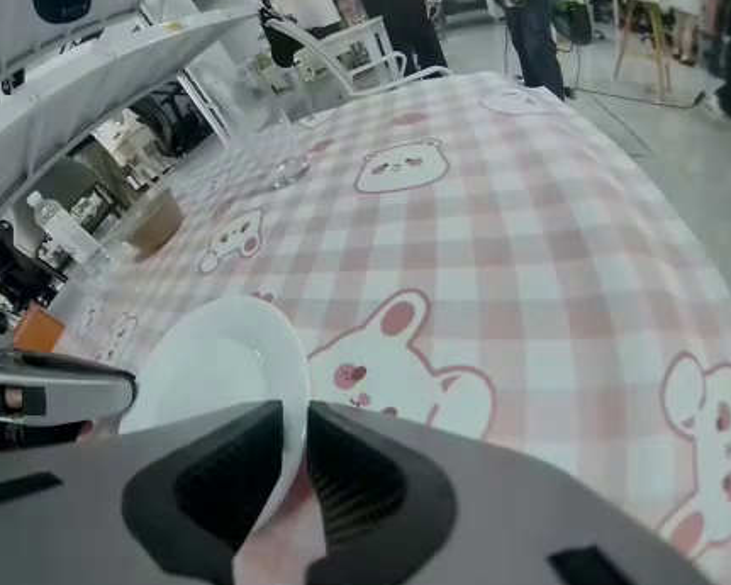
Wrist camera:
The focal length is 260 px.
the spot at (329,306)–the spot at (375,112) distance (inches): 11.5
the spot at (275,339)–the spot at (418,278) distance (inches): 3.3
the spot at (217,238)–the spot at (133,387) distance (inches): 7.0
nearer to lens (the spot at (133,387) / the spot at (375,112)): spot at (133,387)
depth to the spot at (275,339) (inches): 5.2
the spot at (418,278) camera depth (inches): 5.6
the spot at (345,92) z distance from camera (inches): 26.7
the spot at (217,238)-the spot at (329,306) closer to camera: spot at (329,306)
